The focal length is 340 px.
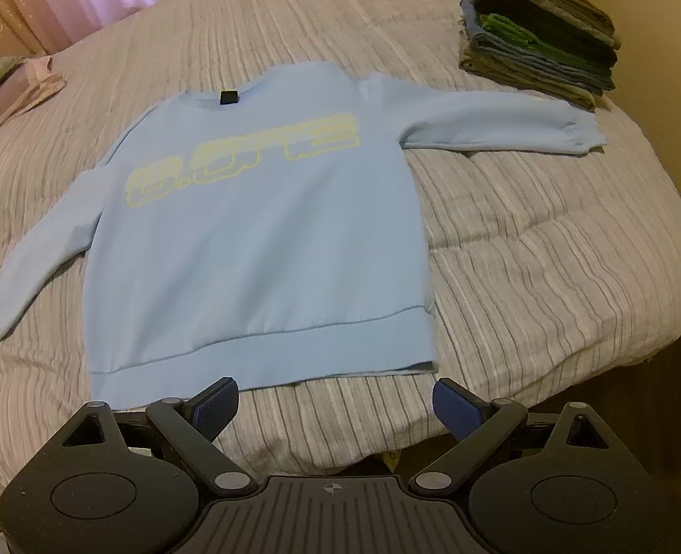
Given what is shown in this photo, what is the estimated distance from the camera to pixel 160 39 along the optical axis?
2.164 ft

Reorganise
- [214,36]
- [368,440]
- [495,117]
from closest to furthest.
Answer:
1. [368,440]
2. [495,117]
3. [214,36]

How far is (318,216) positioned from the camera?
0.392m

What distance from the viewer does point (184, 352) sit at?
1.098 ft

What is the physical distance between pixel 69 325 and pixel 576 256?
68.7 cm

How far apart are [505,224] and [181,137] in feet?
1.638

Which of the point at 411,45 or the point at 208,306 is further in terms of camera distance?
the point at 411,45

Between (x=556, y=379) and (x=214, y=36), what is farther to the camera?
(x=214, y=36)

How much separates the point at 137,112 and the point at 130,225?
0.990ft

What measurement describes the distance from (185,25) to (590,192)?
1009mm

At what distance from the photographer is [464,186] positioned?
1.369 ft

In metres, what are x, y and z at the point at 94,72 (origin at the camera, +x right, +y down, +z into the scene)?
(-0.651, -0.577, 0.622)

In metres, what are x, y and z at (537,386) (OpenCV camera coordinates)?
(0.228, 0.120, 0.331)

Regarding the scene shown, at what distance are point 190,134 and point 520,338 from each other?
1.807ft

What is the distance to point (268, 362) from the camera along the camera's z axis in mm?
328

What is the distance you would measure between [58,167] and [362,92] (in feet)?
1.917

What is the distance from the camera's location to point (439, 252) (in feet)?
1.274

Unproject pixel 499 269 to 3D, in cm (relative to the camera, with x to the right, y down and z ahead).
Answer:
(18.9, -1.1, 37.8)

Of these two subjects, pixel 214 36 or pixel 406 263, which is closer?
pixel 406 263

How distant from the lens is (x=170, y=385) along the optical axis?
32.0 centimetres

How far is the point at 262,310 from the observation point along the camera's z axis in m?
0.345

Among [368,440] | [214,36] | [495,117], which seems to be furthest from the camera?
[214,36]

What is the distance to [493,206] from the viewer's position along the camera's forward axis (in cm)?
41.1
